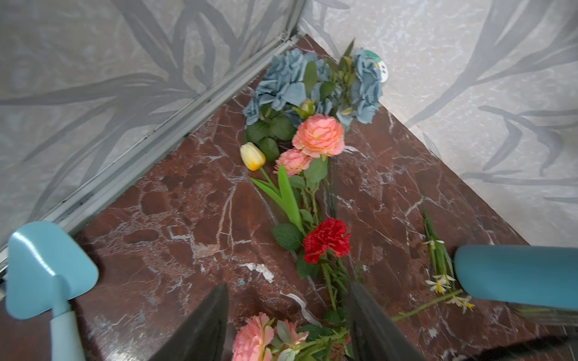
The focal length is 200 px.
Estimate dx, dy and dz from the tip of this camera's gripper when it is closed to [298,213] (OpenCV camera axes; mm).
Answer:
(17, -1, 221)

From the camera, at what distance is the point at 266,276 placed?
30.6 cm

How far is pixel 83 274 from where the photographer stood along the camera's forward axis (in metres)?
0.23

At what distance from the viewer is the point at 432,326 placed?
0.38 m

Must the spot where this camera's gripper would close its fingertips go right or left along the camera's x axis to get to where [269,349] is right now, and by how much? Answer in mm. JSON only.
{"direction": "left", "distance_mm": 21}

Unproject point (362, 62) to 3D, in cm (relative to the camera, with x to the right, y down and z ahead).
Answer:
(10.4, -15.4, 28.4)

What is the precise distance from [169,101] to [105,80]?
0.11m

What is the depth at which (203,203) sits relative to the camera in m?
0.31

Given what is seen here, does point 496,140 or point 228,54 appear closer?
point 228,54

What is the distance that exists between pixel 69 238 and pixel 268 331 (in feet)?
0.83

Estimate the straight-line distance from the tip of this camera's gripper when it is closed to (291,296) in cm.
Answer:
24.5

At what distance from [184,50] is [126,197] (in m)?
0.22

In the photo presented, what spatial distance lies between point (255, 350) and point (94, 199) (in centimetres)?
29.9

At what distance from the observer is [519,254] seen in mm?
353

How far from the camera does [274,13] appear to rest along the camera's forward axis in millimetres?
454

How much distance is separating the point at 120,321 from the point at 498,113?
0.73m

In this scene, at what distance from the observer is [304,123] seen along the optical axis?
30.3cm

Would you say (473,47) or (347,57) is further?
(473,47)

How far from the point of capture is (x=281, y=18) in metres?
0.49

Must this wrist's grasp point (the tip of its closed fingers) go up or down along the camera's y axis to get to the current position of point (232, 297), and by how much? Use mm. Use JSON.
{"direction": "down", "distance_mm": 105}

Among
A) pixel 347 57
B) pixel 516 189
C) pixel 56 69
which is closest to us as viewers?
pixel 56 69

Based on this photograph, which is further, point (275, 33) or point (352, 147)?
point (275, 33)

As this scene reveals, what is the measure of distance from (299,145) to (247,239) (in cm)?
15.6

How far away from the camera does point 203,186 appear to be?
31.4 centimetres

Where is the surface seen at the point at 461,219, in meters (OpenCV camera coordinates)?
(0.428, 0.092, 0.496)

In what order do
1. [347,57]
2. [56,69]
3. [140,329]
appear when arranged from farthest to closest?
[347,57] > [140,329] > [56,69]

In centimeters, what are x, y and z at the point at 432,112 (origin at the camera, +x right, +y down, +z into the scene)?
(35.4, -15.4, 49.4)
